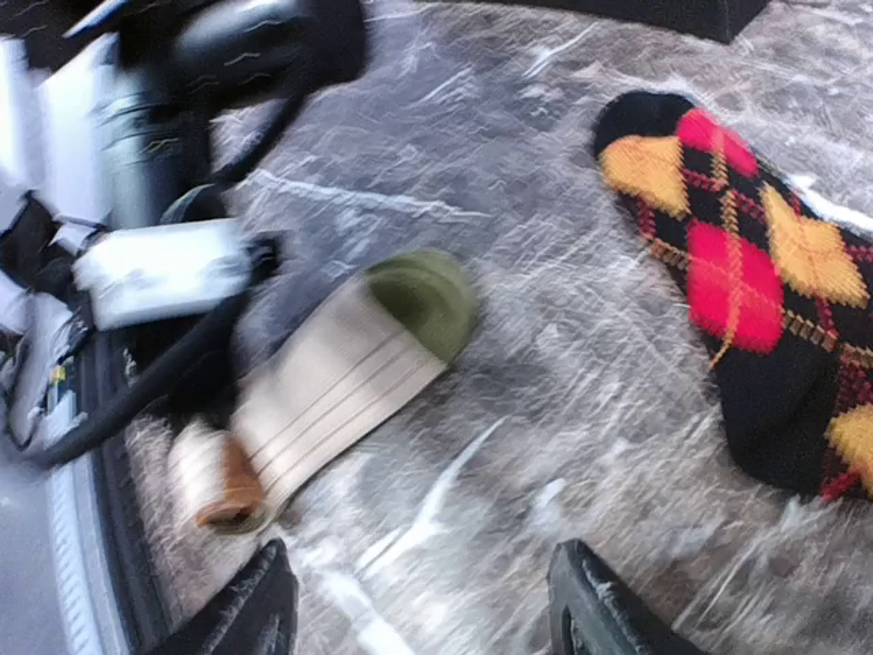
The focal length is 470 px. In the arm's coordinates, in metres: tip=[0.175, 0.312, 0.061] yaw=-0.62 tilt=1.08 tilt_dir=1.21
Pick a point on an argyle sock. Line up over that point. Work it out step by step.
Argyle sock: pixel (774, 280)
Spot straight below the gripper: (498, 573)
Offset right in the image ≈ 0.110 m
Offset up in the image ≈ 0.075 m
Image right, in the arm's axes = (cos(yaw), sin(yaw)) = (cos(-0.62), sin(-0.62)) = (0.814, -0.581)
Image up, in the arm's axes = (-sin(yaw), cos(yaw)) = (0.581, 0.814)
Move = offset right · image right + offset up · image up = 0.110 · (0.814, -0.581) + 0.075 · (0.581, 0.814) = (0.133, -0.003) m
Goal = tip + move = (0.175, 0.312) + (0.133, -0.003) = (0.308, 0.309) m
Length of the move = √(0.133² + (-0.003)²) = 0.133 m
Lined up before moving (within 0.02 m)? 0.133 ≥ 0.02, so no
